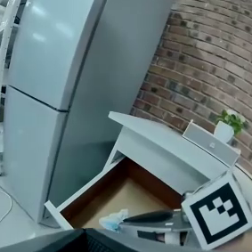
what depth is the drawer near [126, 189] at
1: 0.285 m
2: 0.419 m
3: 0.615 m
2
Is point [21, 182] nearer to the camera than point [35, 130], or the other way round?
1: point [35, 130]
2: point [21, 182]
1
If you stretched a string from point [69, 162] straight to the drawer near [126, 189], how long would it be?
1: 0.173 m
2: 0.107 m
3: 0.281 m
3
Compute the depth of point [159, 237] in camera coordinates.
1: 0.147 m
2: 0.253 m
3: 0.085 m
1
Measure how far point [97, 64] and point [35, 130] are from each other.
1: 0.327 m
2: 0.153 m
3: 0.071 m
1
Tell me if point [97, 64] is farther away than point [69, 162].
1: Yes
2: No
2
